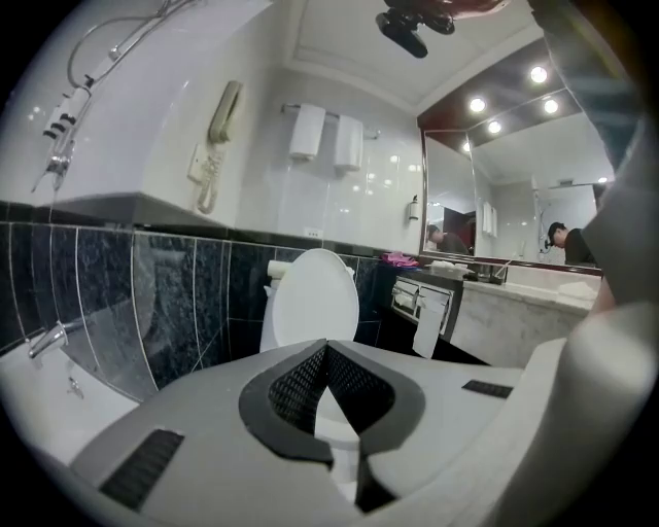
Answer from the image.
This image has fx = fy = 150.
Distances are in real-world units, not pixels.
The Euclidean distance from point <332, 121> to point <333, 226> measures 67.1 centimeters.
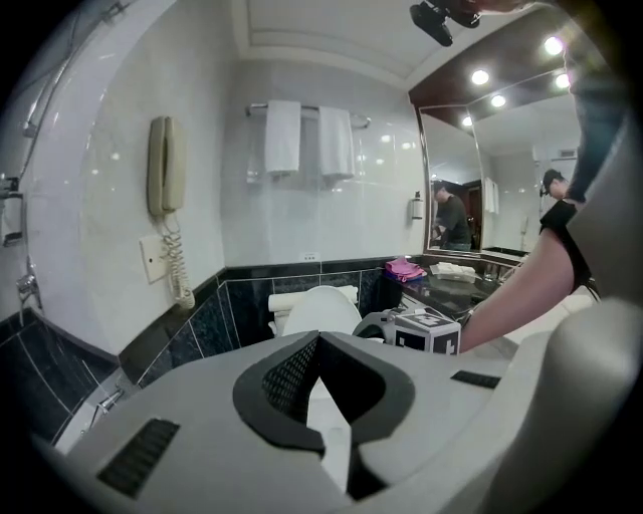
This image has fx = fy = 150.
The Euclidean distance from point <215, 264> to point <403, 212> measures 100.2 centimeters.
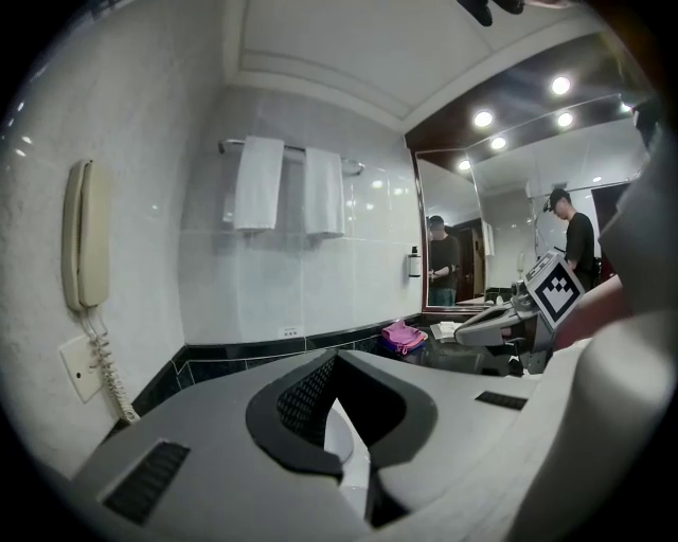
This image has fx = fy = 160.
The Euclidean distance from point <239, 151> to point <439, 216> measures 112.4 centimeters.
